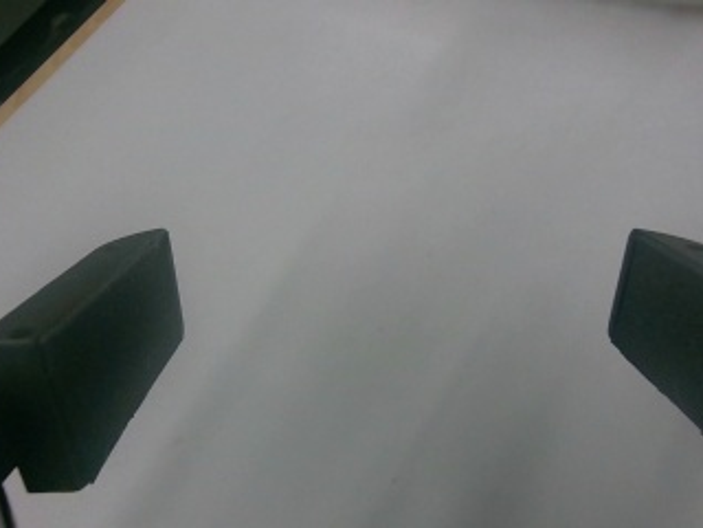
* **distance from camera to the surface at (71, 337):** 65 millimeters
* **distance from camera to the surface at (631, 135):** 171 millimeters
* **distance from camera to the surface at (477, 31):** 218 millimeters
* **distance from camera to the surface at (396, 56):** 227 millimeters
* **distance from camera to the surface at (506, 452):** 136 millimeters
